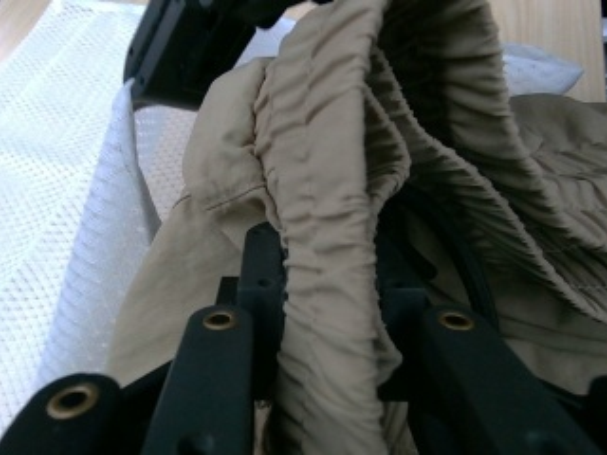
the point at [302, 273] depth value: 7 cm
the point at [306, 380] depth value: 7 cm
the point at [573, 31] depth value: 30 cm
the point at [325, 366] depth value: 7 cm
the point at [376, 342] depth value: 7 cm
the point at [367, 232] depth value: 7 cm
